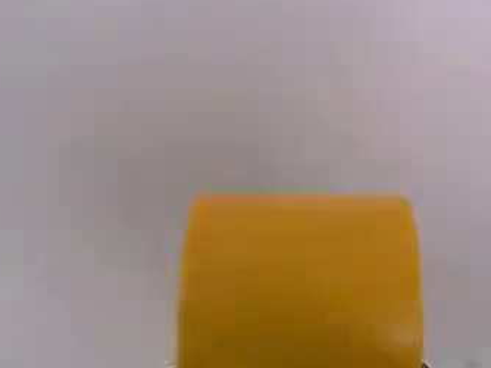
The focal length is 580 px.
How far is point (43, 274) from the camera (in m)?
0.21
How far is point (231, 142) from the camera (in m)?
0.19
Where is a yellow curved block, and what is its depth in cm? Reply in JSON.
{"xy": [300, 314], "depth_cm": 7.5}
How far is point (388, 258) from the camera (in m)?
0.08
